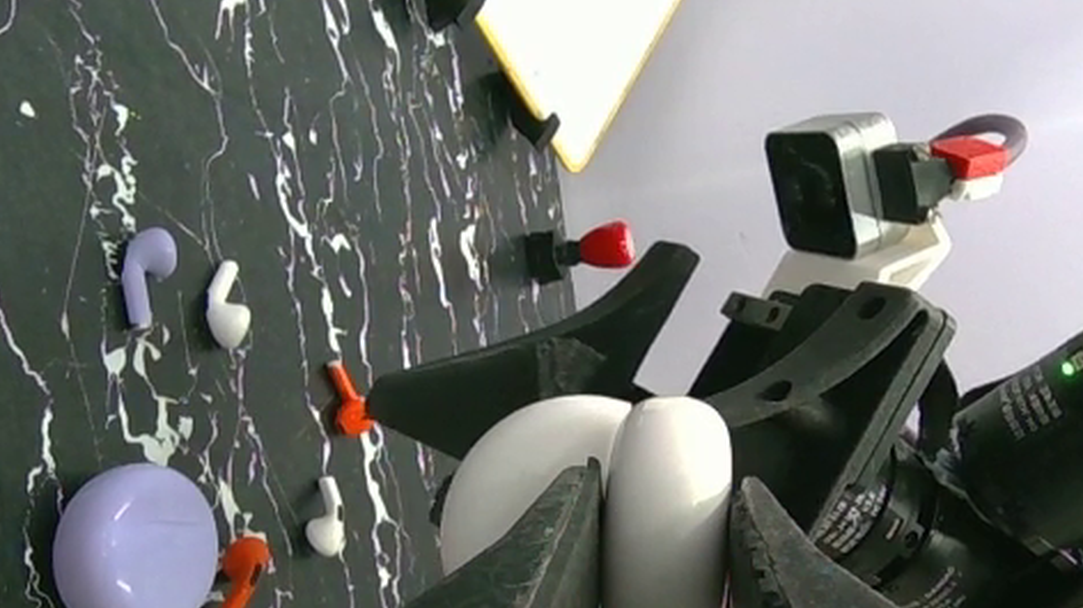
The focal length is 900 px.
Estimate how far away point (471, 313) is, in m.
0.56
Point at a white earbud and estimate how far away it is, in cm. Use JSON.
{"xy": [228, 317], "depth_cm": 31.2}
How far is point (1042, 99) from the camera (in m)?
0.78
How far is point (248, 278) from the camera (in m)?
0.34
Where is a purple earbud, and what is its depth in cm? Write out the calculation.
Location: (152, 246)
Edge pixels: (137, 327), (156, 228)
Apparent span = sqrt((156 - 137)^2 + (327 - 228)^2) = 101 px
Physical span: about 3.2 cm
Depth = focal length * physical span / apparent span = 900 * 3.2 / 101 = 28.5 cm
